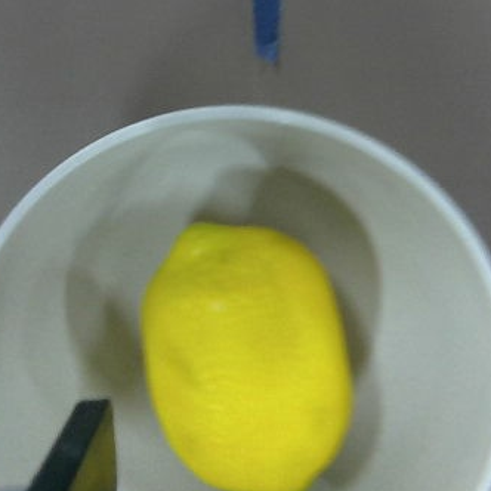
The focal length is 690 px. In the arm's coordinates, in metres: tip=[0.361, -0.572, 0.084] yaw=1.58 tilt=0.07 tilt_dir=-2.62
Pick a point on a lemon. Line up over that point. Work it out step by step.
Lemon: at (240, 323)
Where the gripper would land: (314, 359)
Error right in the image ≈ -0.021 m
Error up in the image ≈ 0.011 m
Image right, in the arm's axes = (cos(yaw), sin(yaw)) = (cos(1.58), sin(1.58)) = (-0.009, 1.000)
Image up, in the arm's axes = (-sin(yaw), cos(yaw)) = (-1.000, -0.009)
Move = error right × image right + error up × image up = -0.021 × (-0.009, 1.000) + 0.011 × (-1.000, -0.009) = (-0.011, -0.021) m
Target = tip + move = (0.361, -0.572) + (-0.011, -0.021) = (0.350, -0.593) m
Distance to move = √((-0.011)² + (-0.021)²) = 0.024 m
Lined up before moving (within 0.02 m)? 0.024 ≥ 0.02, so no
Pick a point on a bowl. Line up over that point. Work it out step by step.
Bowl: at (49, 320)
Where the gripper would land: (314, 359)
Error right in the image ≈ -0.085 m
Error up in the image ≈ 0.006 m
Image right, in the arm's axes = (cos(yaw), sin(yaw)) = (cos(1.58), sin(1.58)) = (-0.009, 1.000)
Image up, in the arm's axes = (-sin(yaw), cos(yaw)) = (-1.000, -0.009)
Move = error right × image right + error up × image up = -0.085 × (-0.009, 1.000) + 0.006 × (-1.000, -0.009) = (-0.005, -0.085) m
Target = tip + move = (0.361, -0.572) + (-0.005, -0.085) = (0.356, -0.657) m
Distance to move = √((-0.005)² + (-0.085)²) = 0.085 m
Lined up before moving (within 0.02 m)? 0.085 ≥ 0.02, so no
